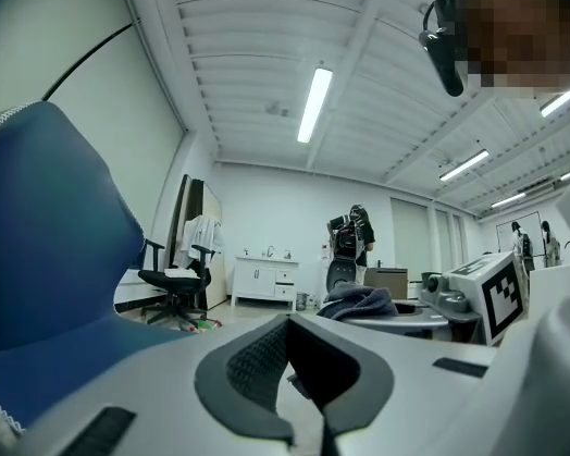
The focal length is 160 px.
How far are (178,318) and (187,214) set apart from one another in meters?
1.427

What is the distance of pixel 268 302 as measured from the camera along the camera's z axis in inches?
108.15

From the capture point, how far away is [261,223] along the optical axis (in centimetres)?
322.4

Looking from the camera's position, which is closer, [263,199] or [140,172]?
[140,172]

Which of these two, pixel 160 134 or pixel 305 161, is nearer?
pixel 160 134

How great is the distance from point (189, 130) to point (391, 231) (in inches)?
183.43

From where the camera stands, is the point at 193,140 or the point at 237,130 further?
the point at 237,130

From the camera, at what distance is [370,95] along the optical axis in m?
1.824

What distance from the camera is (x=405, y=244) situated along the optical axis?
3551 mm

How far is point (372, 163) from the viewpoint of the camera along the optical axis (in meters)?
3.274

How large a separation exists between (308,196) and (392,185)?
2.224 metres

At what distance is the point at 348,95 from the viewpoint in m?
1.911

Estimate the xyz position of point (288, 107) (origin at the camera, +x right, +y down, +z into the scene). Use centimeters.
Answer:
(5.5, -189.9, 226.0)

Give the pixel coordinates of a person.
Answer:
(352, 234)

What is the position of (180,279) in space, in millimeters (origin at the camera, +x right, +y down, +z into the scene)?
(-842, 403, 1150)

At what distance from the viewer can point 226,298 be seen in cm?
279.4

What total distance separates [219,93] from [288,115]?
1155 millimetres

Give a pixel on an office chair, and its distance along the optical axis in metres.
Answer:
(172,284), 1.114 metres

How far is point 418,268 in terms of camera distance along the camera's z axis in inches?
135.91
